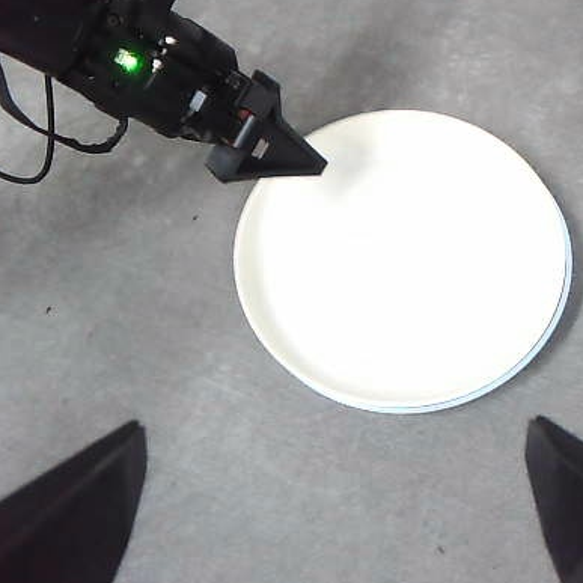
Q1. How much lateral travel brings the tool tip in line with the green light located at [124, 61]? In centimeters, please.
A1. 10.6 centimeters to the left, more or less.

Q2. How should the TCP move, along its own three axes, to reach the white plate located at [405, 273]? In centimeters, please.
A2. Shift 4.5 centimeters to the right, 8.5 centimeters down and 30.9 centimeters forward.

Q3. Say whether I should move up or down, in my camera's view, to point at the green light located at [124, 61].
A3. Go up.

